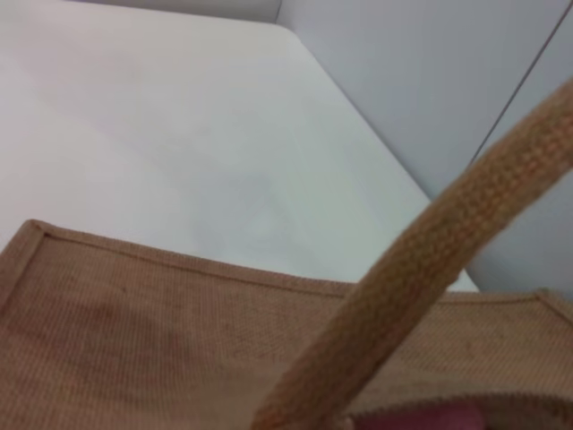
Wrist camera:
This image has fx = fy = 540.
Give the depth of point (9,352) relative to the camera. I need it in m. 0.274 m
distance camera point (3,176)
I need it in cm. 37.3 cm
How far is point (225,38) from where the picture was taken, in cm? 66.2 cm
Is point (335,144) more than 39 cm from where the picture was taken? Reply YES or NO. YES
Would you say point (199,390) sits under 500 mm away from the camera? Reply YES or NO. YES
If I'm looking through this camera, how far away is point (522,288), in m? 0.443 m
